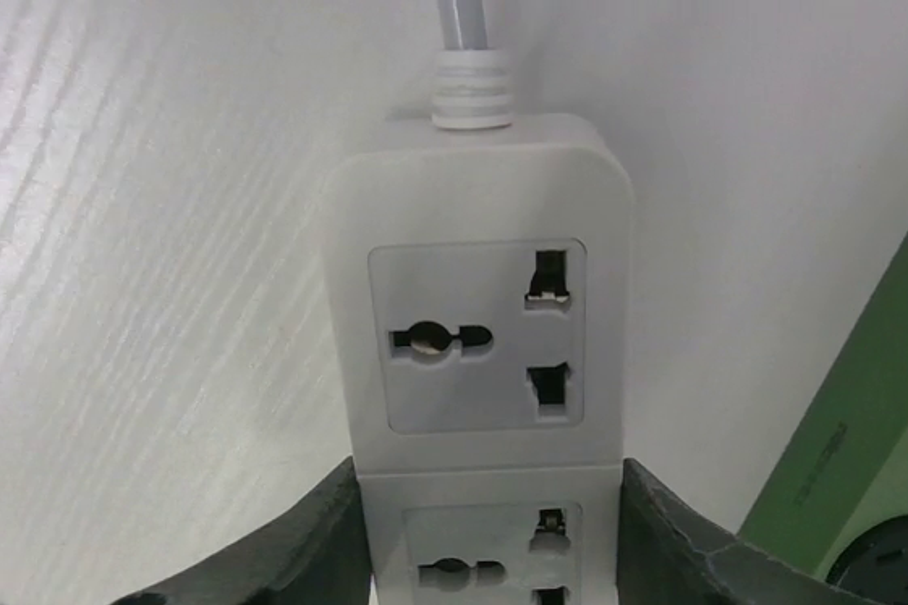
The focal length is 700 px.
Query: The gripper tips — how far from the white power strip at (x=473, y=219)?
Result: ~6.2 cm
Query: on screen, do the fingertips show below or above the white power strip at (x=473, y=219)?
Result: below
